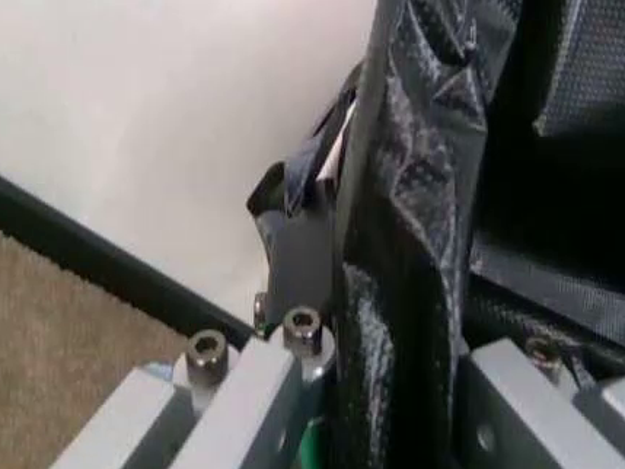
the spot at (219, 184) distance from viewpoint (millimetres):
442
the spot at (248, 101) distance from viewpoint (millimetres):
393
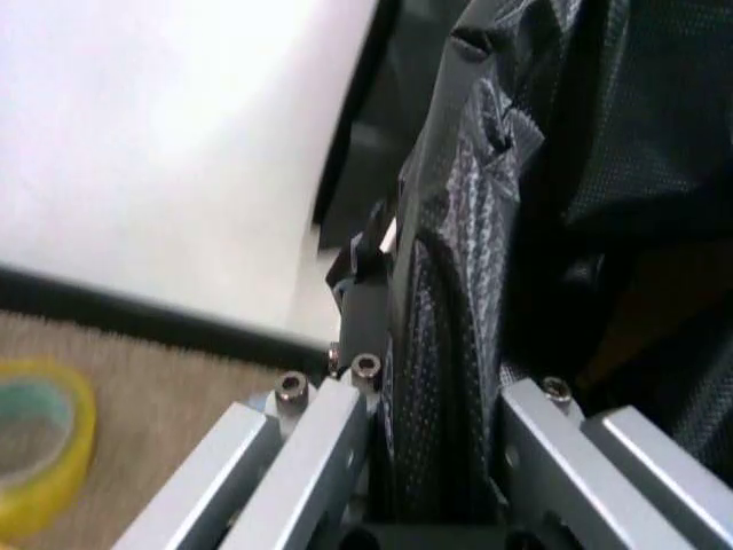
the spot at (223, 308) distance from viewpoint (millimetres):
485
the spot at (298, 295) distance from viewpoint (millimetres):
502
